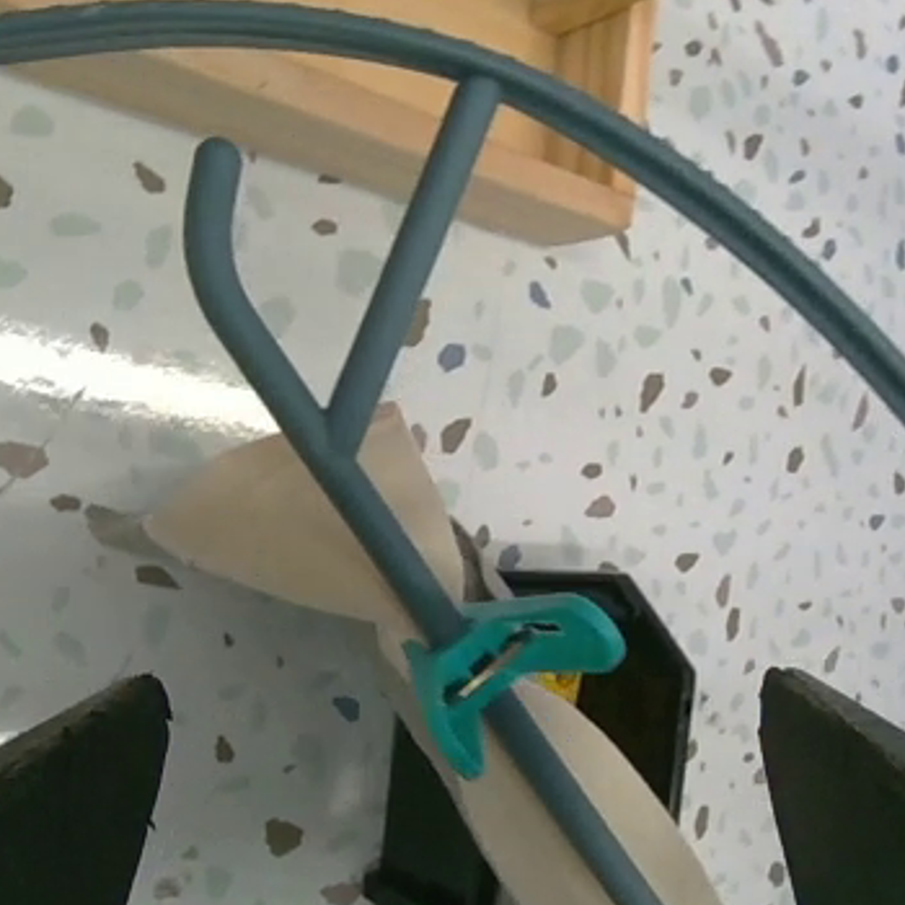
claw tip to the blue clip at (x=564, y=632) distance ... 0.7 in
